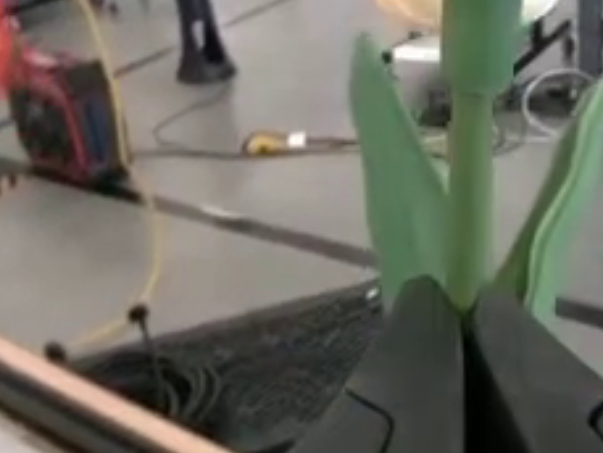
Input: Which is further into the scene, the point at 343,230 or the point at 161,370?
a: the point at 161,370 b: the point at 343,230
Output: b
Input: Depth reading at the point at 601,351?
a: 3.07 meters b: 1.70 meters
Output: b
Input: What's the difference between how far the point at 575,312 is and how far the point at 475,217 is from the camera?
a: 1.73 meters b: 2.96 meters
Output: a
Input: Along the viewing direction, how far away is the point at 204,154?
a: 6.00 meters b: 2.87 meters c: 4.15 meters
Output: b
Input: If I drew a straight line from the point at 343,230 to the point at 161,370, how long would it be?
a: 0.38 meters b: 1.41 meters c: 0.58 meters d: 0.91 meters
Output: b
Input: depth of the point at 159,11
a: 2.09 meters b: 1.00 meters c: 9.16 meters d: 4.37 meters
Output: d
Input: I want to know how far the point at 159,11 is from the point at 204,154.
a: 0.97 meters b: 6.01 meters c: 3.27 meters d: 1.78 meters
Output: d
